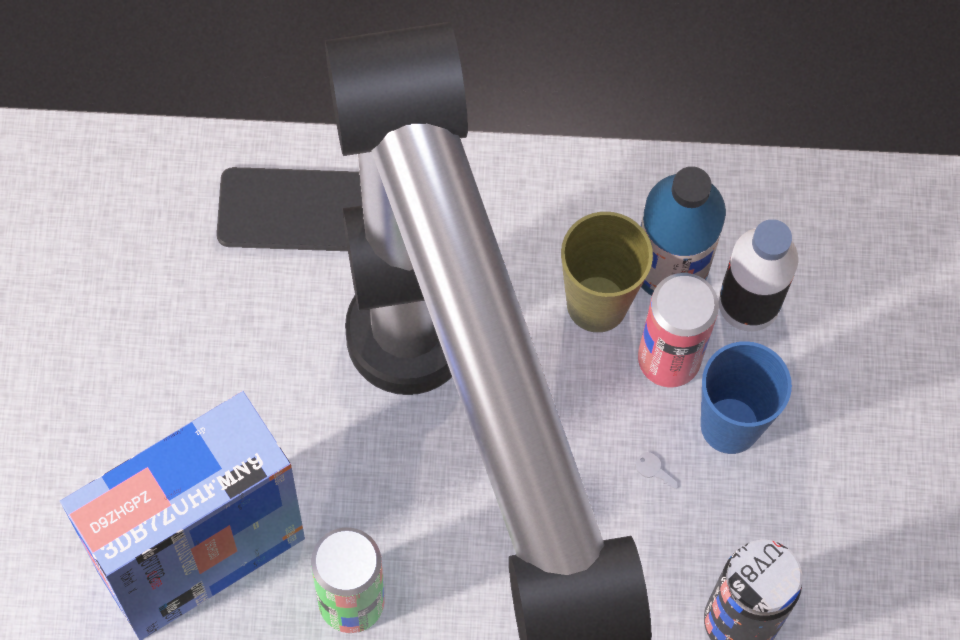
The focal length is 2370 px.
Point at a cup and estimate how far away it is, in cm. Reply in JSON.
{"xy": [603, 267], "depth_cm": 198.0}
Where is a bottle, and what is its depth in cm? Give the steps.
Pixel: (682, 225)
Endpoints: (644, 231), (721, 231)
Apparent size = 721 - 644 = 77 px
Real size ≈ 6.1 cm
Distance = focal length * real size / apparent size = 2370 * 6.1 / 77 = 187.8 cm
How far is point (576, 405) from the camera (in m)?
1.961
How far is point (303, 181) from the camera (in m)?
2.017
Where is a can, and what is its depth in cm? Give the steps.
Pixel: (348, 579)
Endpoints: (314, 582), (382, 577)
Apparent size = sqrt((382 - 314)^2 + (582 - 577)^2) = 68 px
Real size ≈ 5.1 cm
Distance = focal length * real size / apparent size = 2370 * 5.1 / 68 = 177.8 cm
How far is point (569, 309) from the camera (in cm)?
197.0
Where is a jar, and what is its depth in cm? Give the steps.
Pixel: (754, 593)
Endpoints: (719, 579), (789, 612)
Apparent size = sqrt((789 - 719)^2 + (612 - 579)^2) = 77 px
Real size ≈ 5.8 cm
Distance = focal length * real size / apparent size = 2370 * 5.8 / 77 = 178.5 cm
